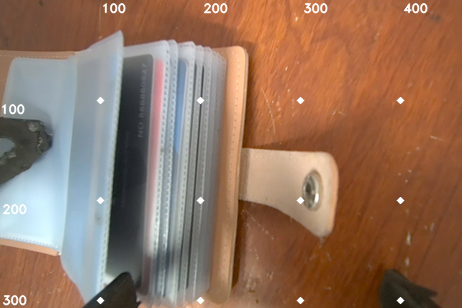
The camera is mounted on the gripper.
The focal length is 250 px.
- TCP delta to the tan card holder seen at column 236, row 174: Left by 0.4 inches, up by 1.2 inches, forward by 1.0 inches
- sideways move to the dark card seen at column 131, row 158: Left by 1.9 inches
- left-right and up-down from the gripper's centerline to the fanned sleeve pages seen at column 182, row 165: Left by 1.2 inches, up by 1.6 inches
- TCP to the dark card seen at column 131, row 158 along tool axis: 0.7 inches
